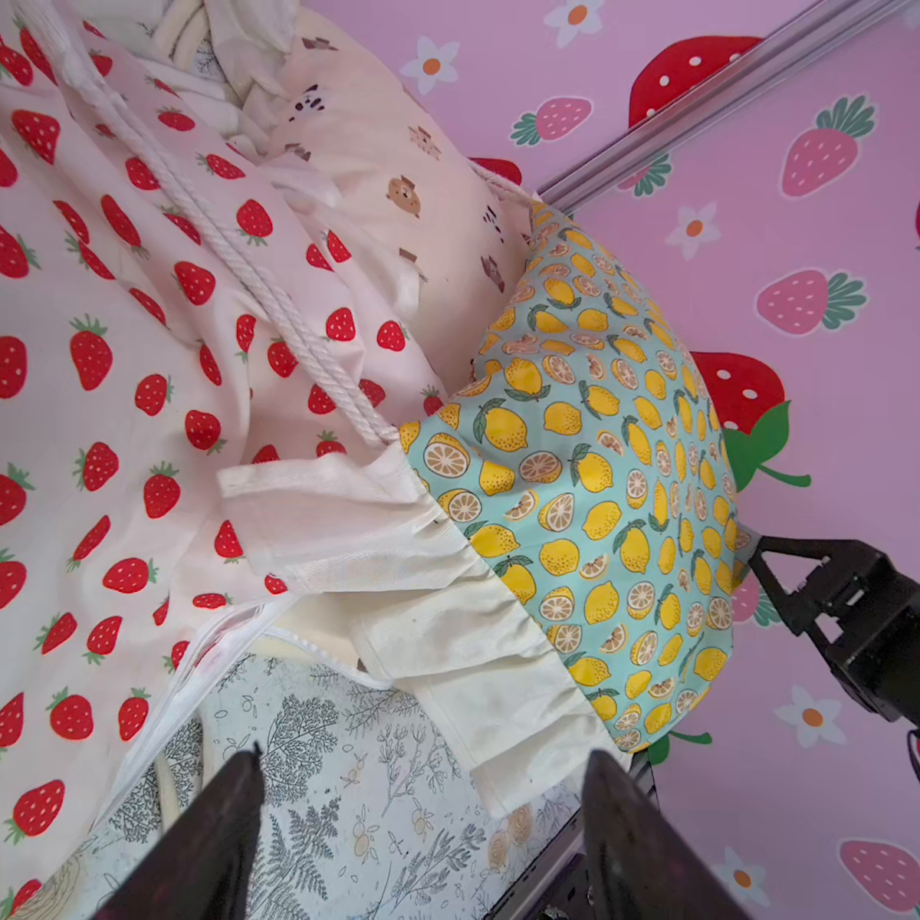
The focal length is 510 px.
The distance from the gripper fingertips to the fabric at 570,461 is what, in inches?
About 6.9 inches.

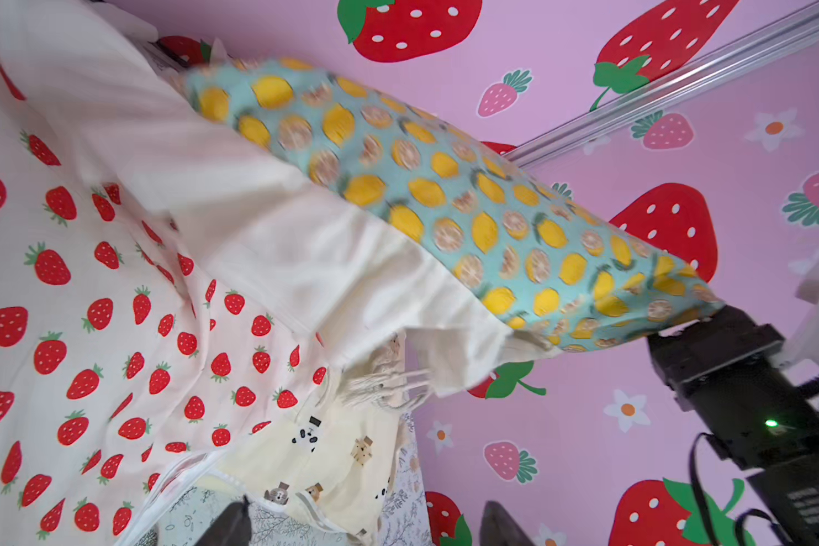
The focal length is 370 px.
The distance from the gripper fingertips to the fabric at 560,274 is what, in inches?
About 8.6 inches.

